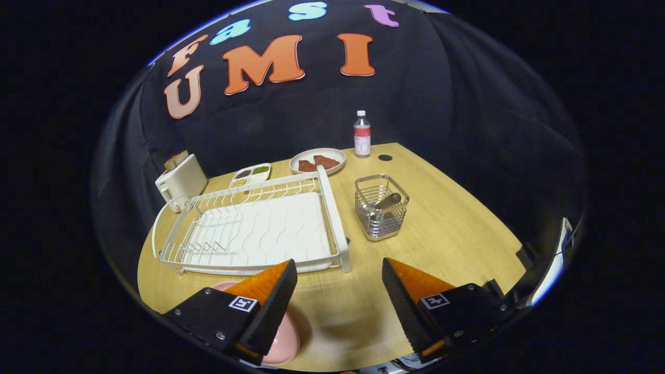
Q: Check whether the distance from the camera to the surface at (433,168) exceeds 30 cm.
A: yes
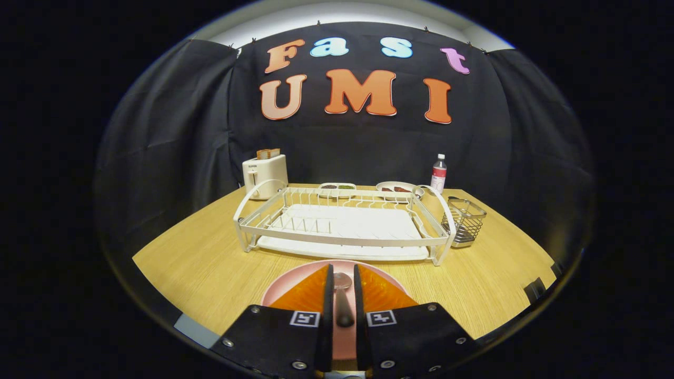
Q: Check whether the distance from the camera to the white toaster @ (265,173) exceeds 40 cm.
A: yes
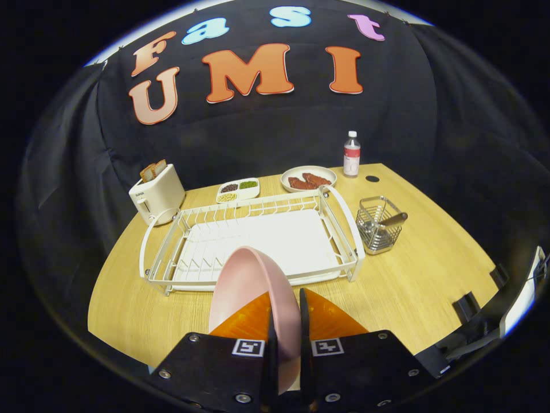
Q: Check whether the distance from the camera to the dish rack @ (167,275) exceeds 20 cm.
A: yes
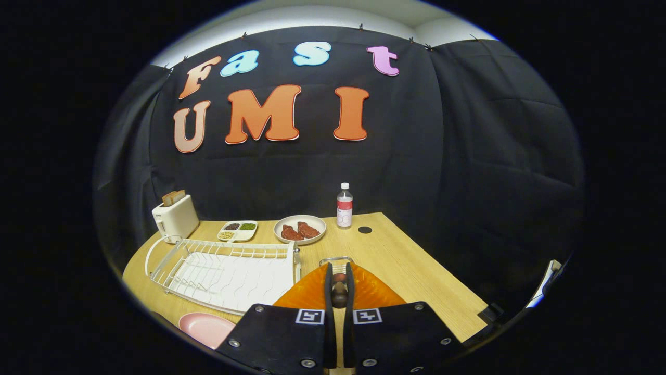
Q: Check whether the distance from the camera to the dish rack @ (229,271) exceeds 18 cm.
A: yes
